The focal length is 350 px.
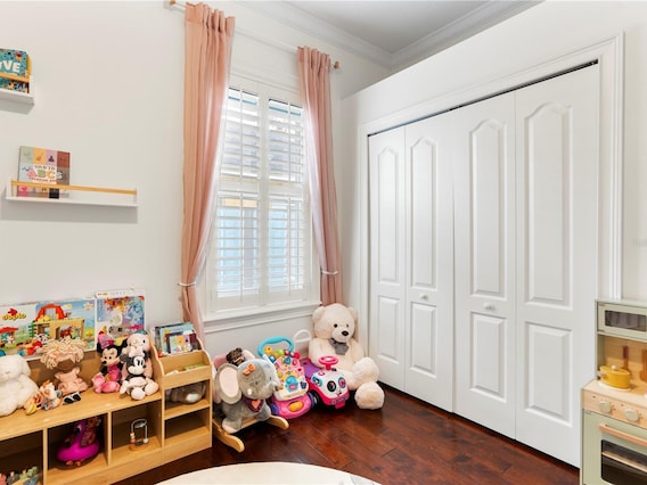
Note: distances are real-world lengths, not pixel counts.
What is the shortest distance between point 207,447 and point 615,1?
313 cm

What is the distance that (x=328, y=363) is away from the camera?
2.69 m

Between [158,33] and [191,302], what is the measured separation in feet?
5.82

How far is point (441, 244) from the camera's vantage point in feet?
8.20

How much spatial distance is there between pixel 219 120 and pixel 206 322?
1.42 meters

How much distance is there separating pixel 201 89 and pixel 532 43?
2.03 metres

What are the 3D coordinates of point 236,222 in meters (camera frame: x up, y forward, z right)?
(0.15, 2.58, -0.65)

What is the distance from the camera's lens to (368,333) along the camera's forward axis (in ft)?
9.94

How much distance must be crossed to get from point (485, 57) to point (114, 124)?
91.6 inches

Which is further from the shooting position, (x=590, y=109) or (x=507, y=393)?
(x=507, y=393)

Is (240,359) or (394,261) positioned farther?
(394,261)

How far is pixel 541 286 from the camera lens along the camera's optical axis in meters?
2.03

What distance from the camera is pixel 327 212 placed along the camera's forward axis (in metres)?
3.04

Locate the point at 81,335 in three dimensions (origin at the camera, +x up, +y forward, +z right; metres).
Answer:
(-0.52, 1.90, -1.35)

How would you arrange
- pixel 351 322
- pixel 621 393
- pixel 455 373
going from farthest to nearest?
1. pixel 351 322
2. pixel 455 373
3. pixel 621 393

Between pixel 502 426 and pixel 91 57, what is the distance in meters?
3.30

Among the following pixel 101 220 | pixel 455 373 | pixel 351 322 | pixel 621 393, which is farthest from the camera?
pixel 351 322

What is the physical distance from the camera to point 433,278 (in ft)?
8.39

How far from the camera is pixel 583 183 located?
1.86 metres

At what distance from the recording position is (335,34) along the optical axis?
3.14 m

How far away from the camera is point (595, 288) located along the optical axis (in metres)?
1.82

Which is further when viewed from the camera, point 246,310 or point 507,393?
point 246,310

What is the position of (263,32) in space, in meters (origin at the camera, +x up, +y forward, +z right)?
(1.64, 2.71, -0.47)
